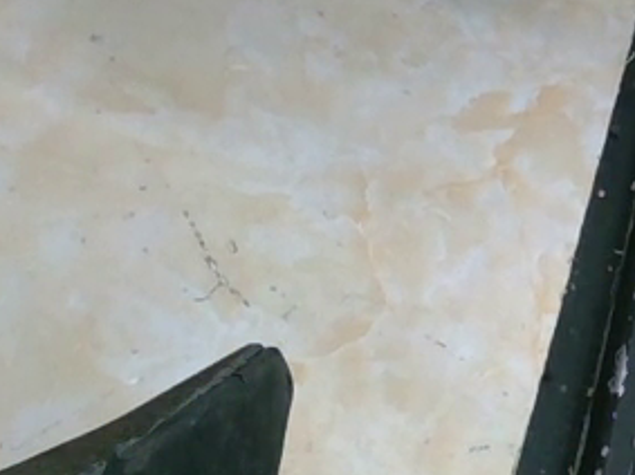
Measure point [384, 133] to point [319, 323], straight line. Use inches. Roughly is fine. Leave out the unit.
3
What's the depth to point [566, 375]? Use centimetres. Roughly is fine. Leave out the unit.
28
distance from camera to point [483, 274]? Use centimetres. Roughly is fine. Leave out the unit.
29
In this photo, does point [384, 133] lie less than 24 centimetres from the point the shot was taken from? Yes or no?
No.
